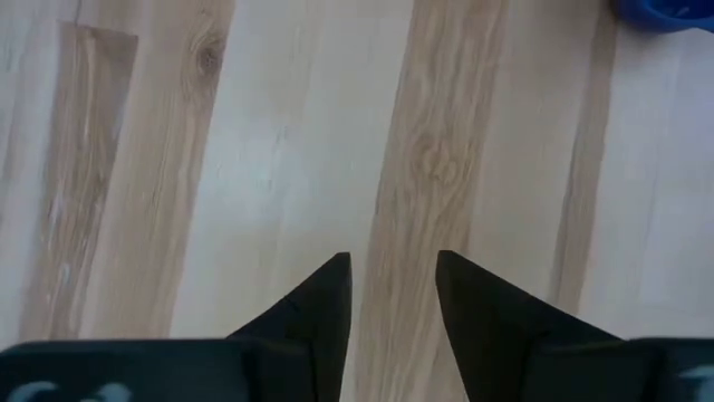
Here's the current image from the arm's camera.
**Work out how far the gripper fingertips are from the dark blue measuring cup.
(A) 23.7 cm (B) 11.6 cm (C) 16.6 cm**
C

